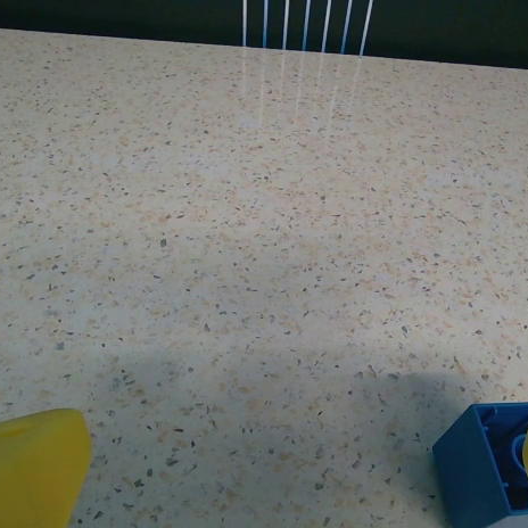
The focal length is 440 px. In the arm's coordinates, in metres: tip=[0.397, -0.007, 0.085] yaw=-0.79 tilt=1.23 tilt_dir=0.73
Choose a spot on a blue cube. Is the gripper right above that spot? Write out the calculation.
Blue cube: pixel (493, 467)
Where the gripper would land: (279, 526)
Gap right in the image ≈ 0.057 m
Gap up in the image ≈ 0.007 m
Image right, in the arm's axes = (cos(yaw), sin(yaw)) = (cos(-0.79), sin(-0.79)) = (0.704, -0.710)
Image up, in the arm's axes = (-sin(yaw), cos(yaw)) = (0.710, 0.704)
Move = gap right × image right + gap up × image up = 0.057 × (0.704, -0.710) + 0.007 × (0.710, 0.704) = (0.045, -0.036) m
Goal = tip + move = (0.397, -0.007) + (0.045, -0.036) = (0.442, -0.043) m
Length of the move = √(0.045² + (-0.036)²) = 0.058 m
Lined up (within 0.02 m)? 0.058 ≥ 0.02, so no
